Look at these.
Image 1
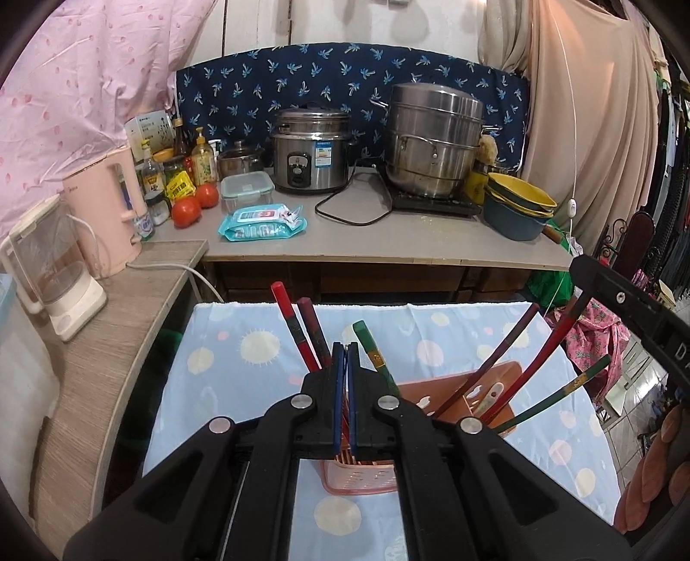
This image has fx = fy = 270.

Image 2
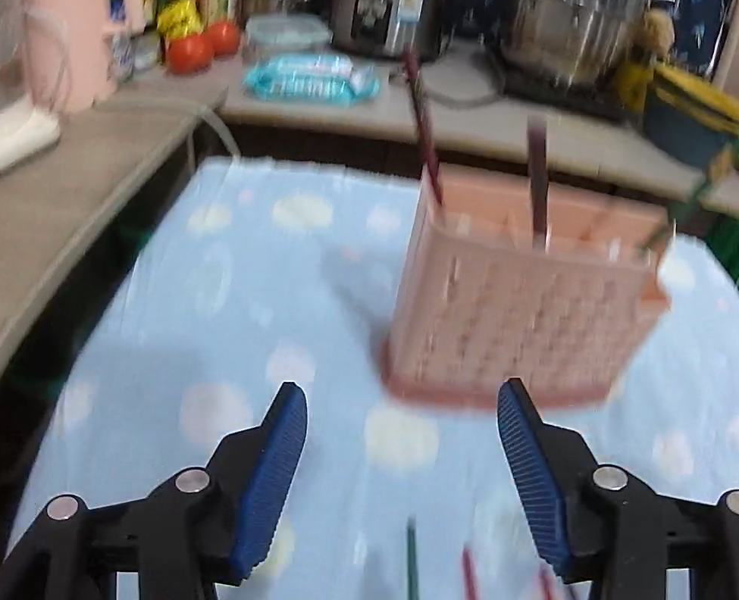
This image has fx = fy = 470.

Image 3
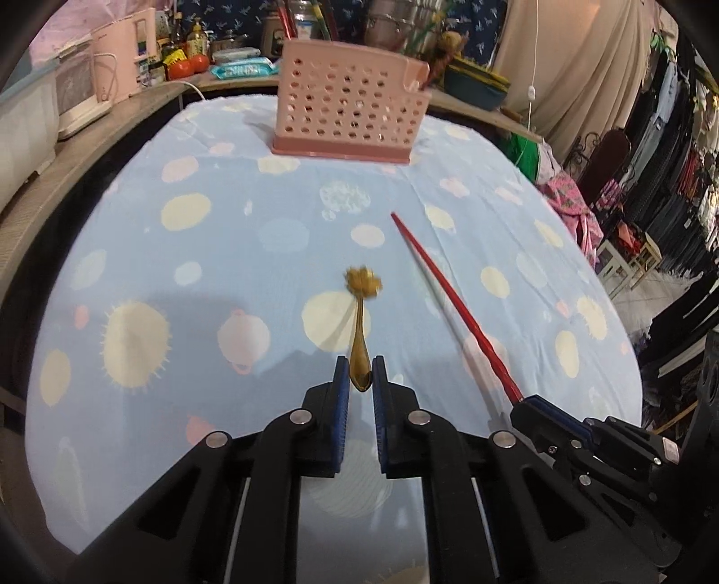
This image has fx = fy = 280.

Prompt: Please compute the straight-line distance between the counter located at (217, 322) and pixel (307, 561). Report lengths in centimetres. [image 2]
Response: 18.9 cm

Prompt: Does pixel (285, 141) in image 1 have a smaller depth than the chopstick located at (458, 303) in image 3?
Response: no

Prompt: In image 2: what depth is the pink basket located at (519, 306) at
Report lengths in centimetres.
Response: 25.7 cm

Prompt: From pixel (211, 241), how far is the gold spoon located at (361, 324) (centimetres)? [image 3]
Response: 13.9 cm

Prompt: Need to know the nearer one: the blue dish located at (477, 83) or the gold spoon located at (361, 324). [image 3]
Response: the gold spoon

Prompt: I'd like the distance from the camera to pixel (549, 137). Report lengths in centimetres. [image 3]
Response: 103.1 cm

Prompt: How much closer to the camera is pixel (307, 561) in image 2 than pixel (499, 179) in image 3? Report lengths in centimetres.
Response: 16.2 cm

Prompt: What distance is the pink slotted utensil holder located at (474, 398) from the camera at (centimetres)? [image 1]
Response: 23.5 cm

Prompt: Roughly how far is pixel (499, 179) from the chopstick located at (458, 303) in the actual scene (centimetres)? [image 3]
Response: 31.2 cm

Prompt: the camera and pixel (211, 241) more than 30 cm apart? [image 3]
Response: no

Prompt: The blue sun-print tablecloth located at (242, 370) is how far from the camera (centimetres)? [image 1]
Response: 33.1 cm

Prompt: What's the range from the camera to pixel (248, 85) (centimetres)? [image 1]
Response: 75.3 cm

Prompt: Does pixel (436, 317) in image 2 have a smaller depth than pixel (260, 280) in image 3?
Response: no

